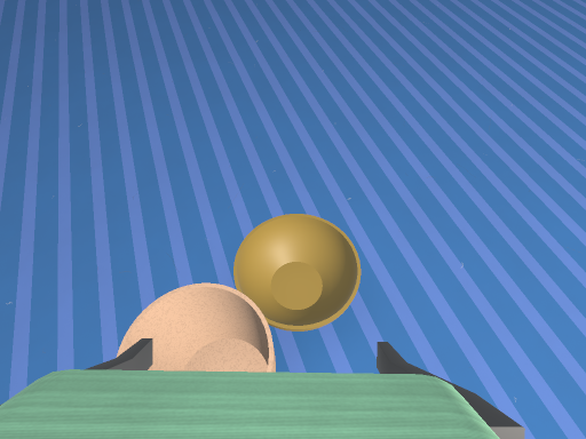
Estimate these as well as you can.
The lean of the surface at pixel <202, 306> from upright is 1 deg.
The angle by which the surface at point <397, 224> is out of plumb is 90 deg.
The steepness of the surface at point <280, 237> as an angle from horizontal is 56 deg.
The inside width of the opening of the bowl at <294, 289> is 4 in.
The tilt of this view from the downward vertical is 34 deg.
